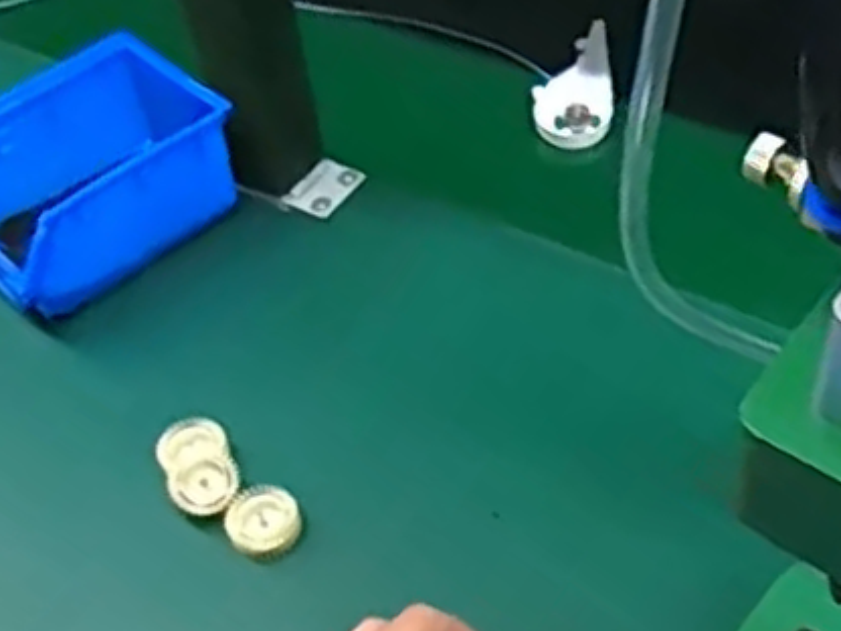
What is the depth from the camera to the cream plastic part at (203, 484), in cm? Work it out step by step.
Opposite edges: (166, 488), (239, 488)
Real size across the line of sight ≈ 3.3 cm
Size in pixels = 239 - 166 = 73 px
Focal length ≈ 1210 px
Distance = focal length × real size / size in pixels = 1210 × 3.3 / 73 = 54.7 cm
